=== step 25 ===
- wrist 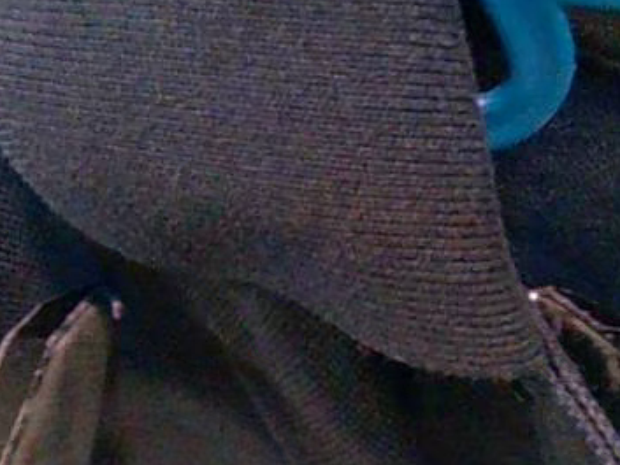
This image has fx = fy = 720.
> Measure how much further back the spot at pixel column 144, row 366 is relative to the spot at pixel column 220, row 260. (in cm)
The gap is 2.5 cm.
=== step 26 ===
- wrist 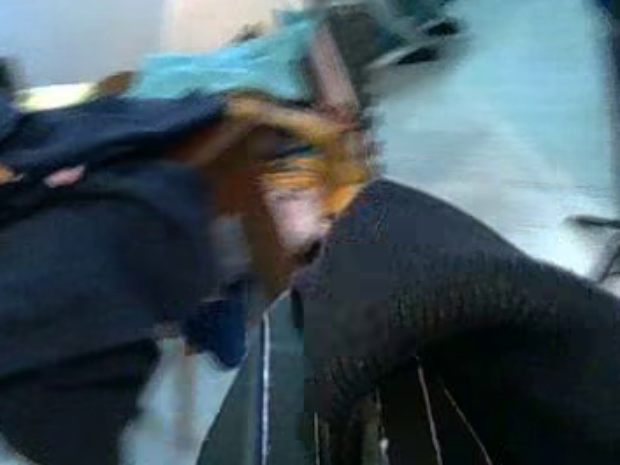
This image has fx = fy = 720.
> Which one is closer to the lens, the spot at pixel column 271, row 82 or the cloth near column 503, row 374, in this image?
The cloth near column 503, row 374.
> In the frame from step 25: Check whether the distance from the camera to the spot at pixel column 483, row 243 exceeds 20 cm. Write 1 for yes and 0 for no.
0
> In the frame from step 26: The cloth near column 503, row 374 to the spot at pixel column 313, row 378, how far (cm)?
Estimated: 2.1 cm.
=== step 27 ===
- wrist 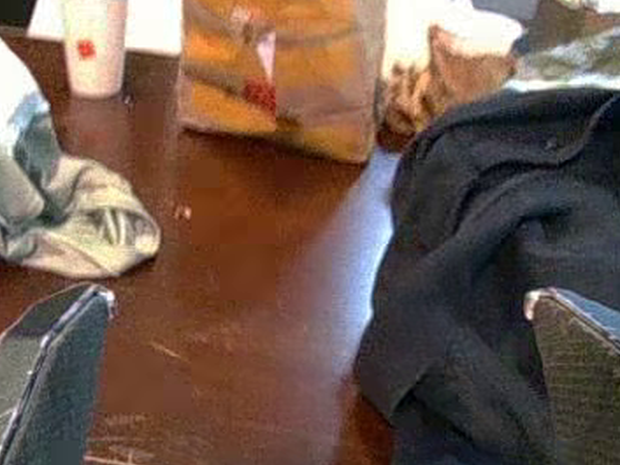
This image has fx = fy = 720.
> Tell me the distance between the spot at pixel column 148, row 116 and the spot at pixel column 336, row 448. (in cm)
About 42.9 cm apart.
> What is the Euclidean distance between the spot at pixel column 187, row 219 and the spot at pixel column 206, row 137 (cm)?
My estimate is 15.1 cm.
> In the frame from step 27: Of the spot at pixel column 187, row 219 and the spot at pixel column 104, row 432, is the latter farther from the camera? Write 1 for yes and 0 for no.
0
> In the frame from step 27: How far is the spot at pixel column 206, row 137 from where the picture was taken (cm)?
Estimated at 65.6 cm.
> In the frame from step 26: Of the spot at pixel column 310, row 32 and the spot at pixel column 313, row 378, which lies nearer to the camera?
The spot at pixel column 313, row 378 is in front.
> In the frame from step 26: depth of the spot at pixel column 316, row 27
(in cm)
About 105.4 cm.
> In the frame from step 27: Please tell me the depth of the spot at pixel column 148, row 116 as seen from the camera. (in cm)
Roughly 68.6 cm.
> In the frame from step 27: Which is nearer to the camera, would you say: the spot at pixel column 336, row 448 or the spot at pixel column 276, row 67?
The spot at pixel column 336, row 448 is the nearer one.
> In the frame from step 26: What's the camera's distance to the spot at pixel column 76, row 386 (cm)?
Roughly 55.1 cm.
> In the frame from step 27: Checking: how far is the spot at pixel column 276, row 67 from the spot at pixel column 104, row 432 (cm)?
37.3 cm
